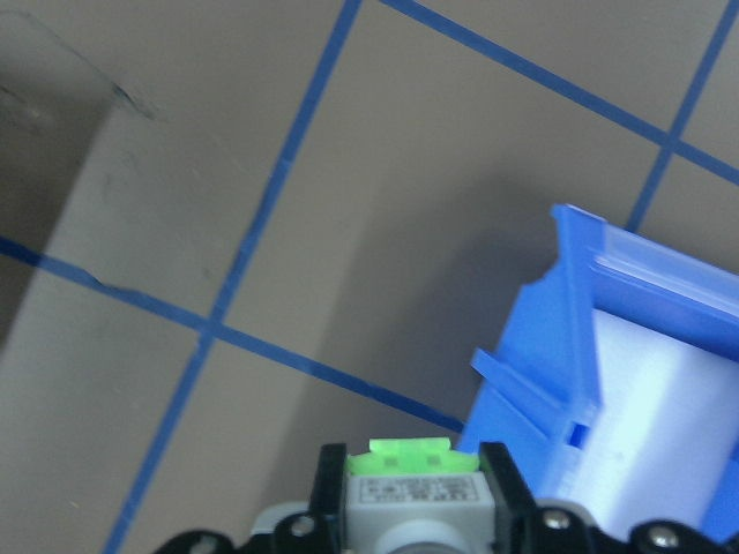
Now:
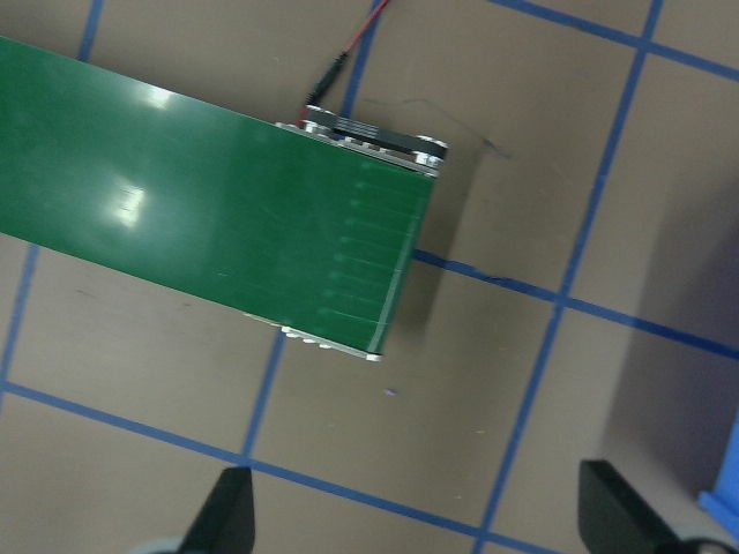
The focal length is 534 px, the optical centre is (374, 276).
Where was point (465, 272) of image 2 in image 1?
[72, 276]
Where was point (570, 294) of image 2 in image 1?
[225, 322]
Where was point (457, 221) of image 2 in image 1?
[64, 199]
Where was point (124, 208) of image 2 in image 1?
out of view
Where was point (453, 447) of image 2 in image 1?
[38, 527]
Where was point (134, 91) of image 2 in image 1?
out of view
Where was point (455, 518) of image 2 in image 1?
out of view
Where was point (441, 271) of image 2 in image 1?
[33, 271]
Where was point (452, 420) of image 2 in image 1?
[38, 489]
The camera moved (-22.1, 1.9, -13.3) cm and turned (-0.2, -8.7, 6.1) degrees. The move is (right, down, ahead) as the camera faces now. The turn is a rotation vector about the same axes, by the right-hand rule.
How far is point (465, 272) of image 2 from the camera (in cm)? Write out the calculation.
Same point in image 1: (72, 276)
Lens distortion: small
Without the rotation = (72, 276) rotated by (0.2, 8.7, -6.1) degrees = (173, 300)
Parallax in x = 173 - 465 = -292 px
Pixels from centre = 173 - 374 = -201 px
Depth = (focal length * move right - pixels from centre * move ahead) / parallax = (534 * (-22.1) - (-201) * (-13.3)) / (-292) = (-11801.4 - 2673.3) / (-292) = -14474.7 / (-292) = 49.6 cm
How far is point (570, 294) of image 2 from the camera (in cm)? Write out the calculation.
Same point in image 1: (225, 322)
Lens distortion: small
Without the rotation = (225, 322) rotated by (0.2, 8.7, -6.1) degrees = (315, 330)
Parallax in x = 315 - 570 = -255 px
Pixels from centre = 315 - 374 = -59 px
Depth = (focal length * move right - pixels from centre * move ahead) / parallax = (534 * (-22.1) - (-59) * (-13.3)) / (-255) = (-11801.4 - 784.7) / (-255) = -12586.1 / (-255) = 49.4 cm
